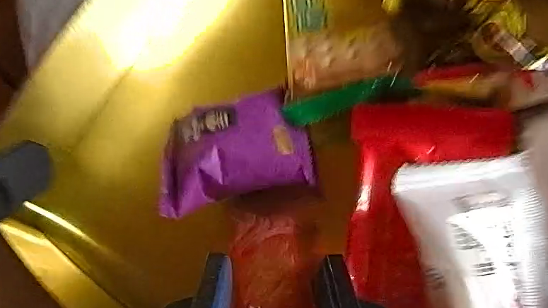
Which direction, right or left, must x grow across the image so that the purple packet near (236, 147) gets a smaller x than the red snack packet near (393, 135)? right
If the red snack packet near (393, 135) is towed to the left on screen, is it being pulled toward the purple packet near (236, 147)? yes
